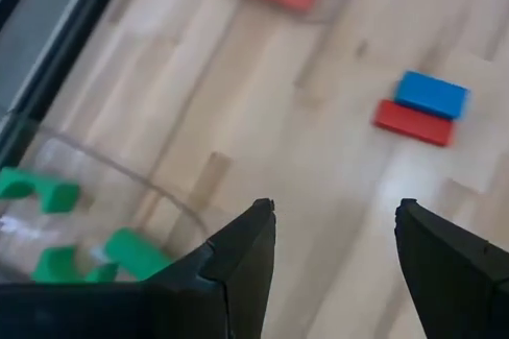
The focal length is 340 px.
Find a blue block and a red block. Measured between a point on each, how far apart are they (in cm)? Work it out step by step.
Blue block: pixel (426, 94), depth ~ 31.5 cm
Red block: pixel (398, 119), depth ~ 32.7 cm
Difference in the image plane ~ 3.1 cm
Depth difference = 32.7 - 31.5 = 1.2 cm
Total distance = sqrt(difference in the image plane**2 + depth difference**2) = sqrt(3.1**2 + 1.2**2) = 3.3 cm
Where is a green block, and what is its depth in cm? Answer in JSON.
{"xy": [131, 250], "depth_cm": 30.8}
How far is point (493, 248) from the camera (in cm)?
7.1
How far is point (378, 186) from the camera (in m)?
0.336
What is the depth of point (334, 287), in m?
0.328
